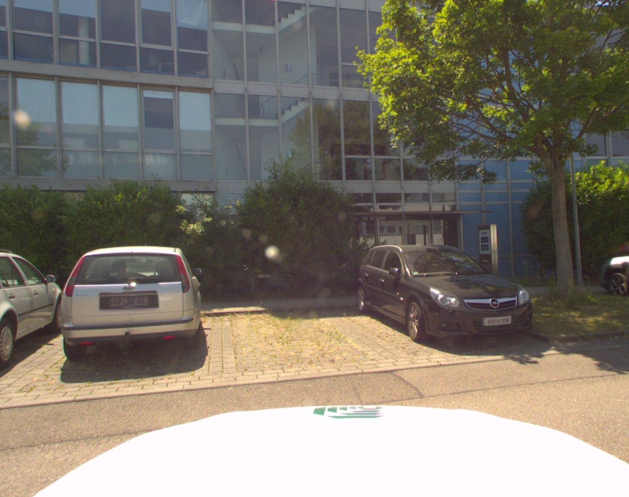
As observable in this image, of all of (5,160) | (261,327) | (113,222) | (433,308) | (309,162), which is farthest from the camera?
(309,162)

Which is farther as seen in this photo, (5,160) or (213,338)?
(5,160)

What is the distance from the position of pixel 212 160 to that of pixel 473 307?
39.0 feet

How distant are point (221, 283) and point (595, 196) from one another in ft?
39.3

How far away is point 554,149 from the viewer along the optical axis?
354 inches

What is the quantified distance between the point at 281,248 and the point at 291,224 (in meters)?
0.75

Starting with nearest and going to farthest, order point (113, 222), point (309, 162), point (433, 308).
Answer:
point (433, 308), point (113, 222), point (309, 162)

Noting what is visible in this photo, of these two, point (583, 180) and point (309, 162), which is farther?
point (309, 162)

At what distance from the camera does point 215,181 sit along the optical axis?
15.4m

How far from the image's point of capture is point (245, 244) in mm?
11533

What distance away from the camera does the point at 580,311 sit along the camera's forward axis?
801cm

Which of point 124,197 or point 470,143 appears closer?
point 470,143

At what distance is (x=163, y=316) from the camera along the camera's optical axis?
5597 mm

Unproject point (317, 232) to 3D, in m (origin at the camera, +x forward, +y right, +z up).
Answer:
(11.92, 0.11, 0.43)

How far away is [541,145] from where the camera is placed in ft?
29.7

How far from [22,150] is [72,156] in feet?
4.54

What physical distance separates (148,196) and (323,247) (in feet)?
15.5

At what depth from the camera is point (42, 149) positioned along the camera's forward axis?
1413 cm

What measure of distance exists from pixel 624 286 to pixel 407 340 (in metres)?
7.37

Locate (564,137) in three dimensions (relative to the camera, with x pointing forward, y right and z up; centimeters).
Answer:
(908, 556, 244)

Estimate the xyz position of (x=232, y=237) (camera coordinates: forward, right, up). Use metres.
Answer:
(11.33, -2.12, 0.28)

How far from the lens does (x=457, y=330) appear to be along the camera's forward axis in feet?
19.5

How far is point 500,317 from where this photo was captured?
582 centimetres
